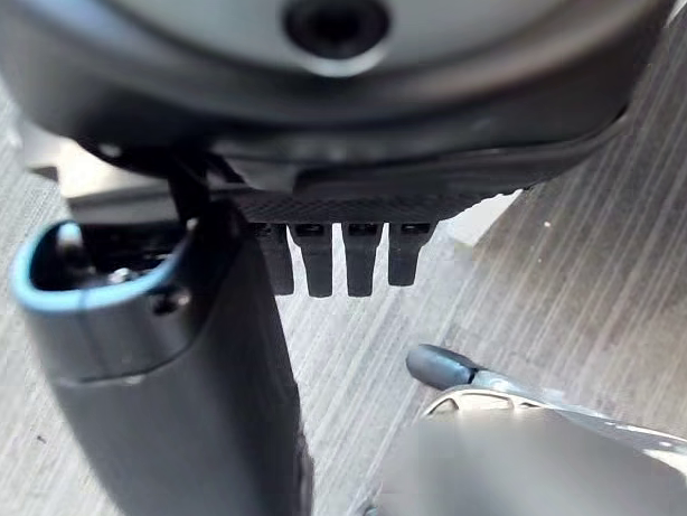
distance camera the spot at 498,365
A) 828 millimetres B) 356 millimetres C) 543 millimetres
C) 543 millimetres
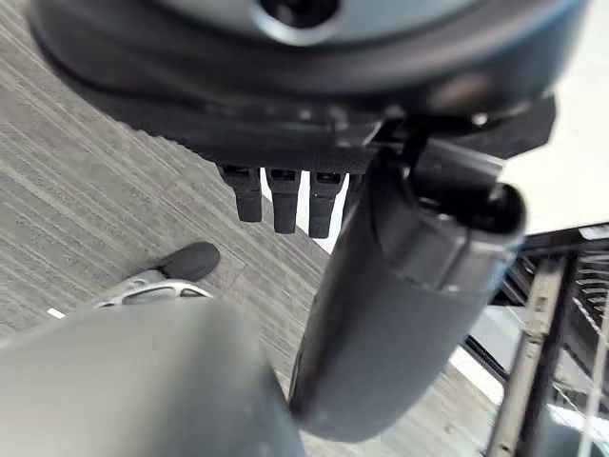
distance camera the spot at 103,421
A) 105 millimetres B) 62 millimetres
B) 62 millimetres
